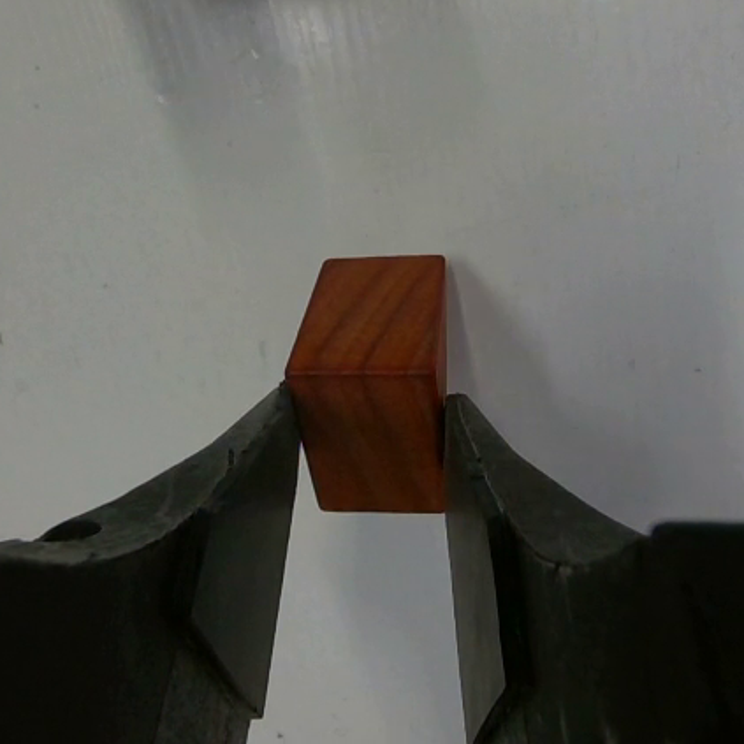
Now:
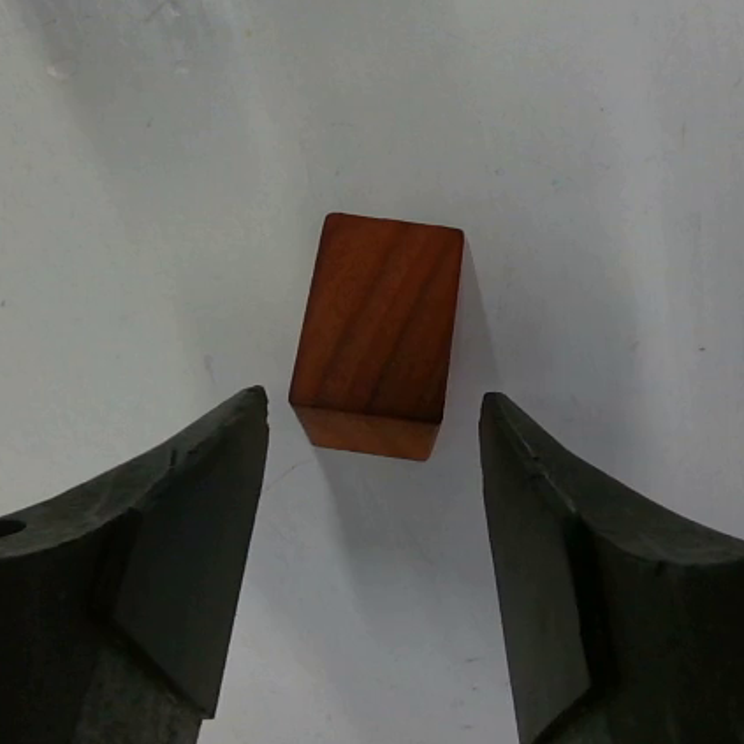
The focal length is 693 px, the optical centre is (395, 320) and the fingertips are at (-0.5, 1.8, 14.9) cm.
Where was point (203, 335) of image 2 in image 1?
[259, 323]
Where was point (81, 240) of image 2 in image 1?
[170, 236]
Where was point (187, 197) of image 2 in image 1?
[255, 205]
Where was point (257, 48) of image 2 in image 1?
[318, 85]
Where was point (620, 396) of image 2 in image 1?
[618, 410]
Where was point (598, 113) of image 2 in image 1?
[599, 149]
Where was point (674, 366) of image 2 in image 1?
[670, 385]
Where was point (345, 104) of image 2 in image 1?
[386, 134]
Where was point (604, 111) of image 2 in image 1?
[604, 148]
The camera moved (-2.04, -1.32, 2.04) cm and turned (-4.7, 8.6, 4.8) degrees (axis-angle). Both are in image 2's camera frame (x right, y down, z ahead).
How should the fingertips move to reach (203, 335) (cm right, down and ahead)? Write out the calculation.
Same point in image 1: (259, 323)
Lens distortion: small
With the camera's turn undone = (259, 323) rotated by (4.7, -8.6, -4.8) degrees = (145, 281)
Disparity in x = 145 - 203 = -58 px
Pixels from centre = 145 - 395 = -250 px
Depth = (focal length * move right - pixels from centre * move ahead) / disparity = (693 * (-2.04) - (-250) * 2.04) / (-58) = (-1413.72 - (-510)) / (-58) = -903.72 / (-58) = 15.6 cm
Right of the camera = (x - centre x) * depth / focal length = (203 - 395) * 15.6 / 693 = -4.3 cm
Down from the camera = (y - centre y) * depth / focal length = (335 - 320) * 15.6 / 693 = 0.3 cm
From the fingertips = (right, down, depth) - fingertips = (-4.3, 0.3, 15.6) - (-0.5, 1.8, 14.9) = (-3.8, -1.5, 0.7) cm
Between the fingers? maybe
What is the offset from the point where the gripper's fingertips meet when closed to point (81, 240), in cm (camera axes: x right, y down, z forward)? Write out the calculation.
Same point in image 1: (170, 236)
Lens distortion: small
With the camera's turn undone = (170, 236) rotated by (4.7, -8.6, -4.8) degrees = (35, 195)
Disparity in x = 35 - 81 = -46 px
Pixels from centre = 35 - 395 = -360 px
Depth = (focal length * move right - pixels from centre * move ahead) / disparity = (693 * (-2.04) - (-360) * 2.04) / (-46) = (-1413.72 - (-734.4)) / (-46) = -679.32 / (-46) = 14.8 cm
Right of the camera = (x - centre x) * depth / focal length = (81 - 395) * 14.8 / 693 = -6.7 cm
Down from the camera = (y - centre y) * depth / focal length = (240 - 320) * 14.8 / 693 = -1.7 cm
From the fingertips = (right, down, depth) - fingertips = (-6.7, -1.7, 14.8) - (-0.5, 1.8, 14.9) = (-6.2, -3.5, -0.1) cm
Between the fingers? no
